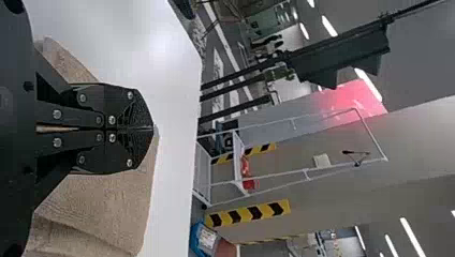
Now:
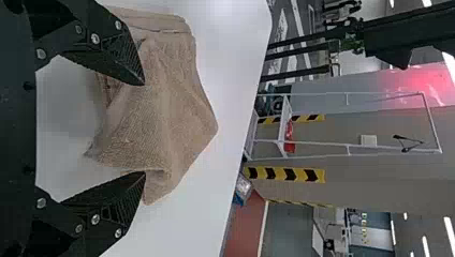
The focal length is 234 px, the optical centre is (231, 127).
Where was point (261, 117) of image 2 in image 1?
[214, 157]
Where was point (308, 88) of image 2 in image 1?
[254, 119]
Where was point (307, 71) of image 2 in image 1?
[250, 103]
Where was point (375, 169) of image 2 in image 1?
[335, 189]
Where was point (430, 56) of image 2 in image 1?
[349, 75]
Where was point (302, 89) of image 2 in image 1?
[248, 121]
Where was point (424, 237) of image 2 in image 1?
[386, 235]
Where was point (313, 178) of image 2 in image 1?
[279, 211]
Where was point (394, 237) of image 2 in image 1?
[362, 242]
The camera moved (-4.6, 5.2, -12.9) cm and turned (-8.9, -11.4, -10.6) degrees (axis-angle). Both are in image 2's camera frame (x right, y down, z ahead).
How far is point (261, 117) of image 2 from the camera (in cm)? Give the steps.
In image 1: (214, 157)
Lens distortion: small
Without the rotation = (214, 157) rotated by (8.9, 11.4, 10.6) degrees = (259, 121)
Shift in y = 121 − 117 = 4 px, too small to triangulate
Estimated depth ≈ 268.9 cm
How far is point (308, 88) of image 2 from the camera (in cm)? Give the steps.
In image 1: (254, 119)
Lens distortion: small
Without the rotation = (254, 119) rotated by (8.9, 11.4, 10.6) degrees = (308, 90)
Shift in y = 90 − 88 = 2 px, too small to triangulate
Estimated depth ≈ 270.4 cm
